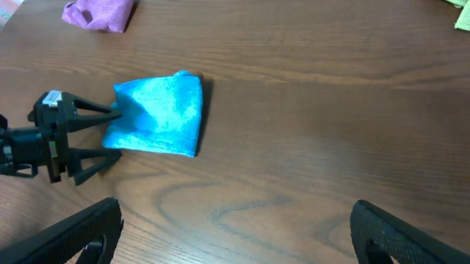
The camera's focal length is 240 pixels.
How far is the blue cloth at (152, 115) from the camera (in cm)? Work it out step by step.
True span: about 12.2 cm
Edge pixels: (149, 151), (157, 77)
Span in pixels = sqrt((157 - 149)^2 + (151 - 77)^2) = 74 px
Depth = focal length * true span / span in pixels = 240 * 12.2 / 74 = 39.6 cm
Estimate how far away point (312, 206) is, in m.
0.297
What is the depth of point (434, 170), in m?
0.276
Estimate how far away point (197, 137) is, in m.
0.384
